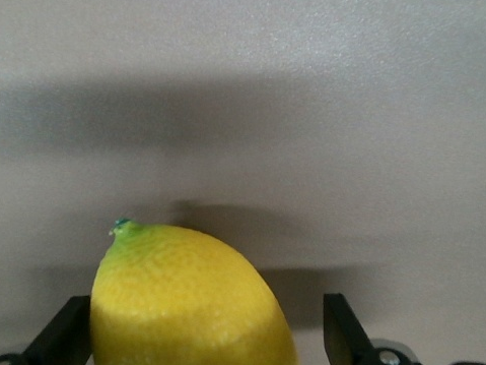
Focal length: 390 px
tool tip to the lemon at <187, 313>	5 cm.
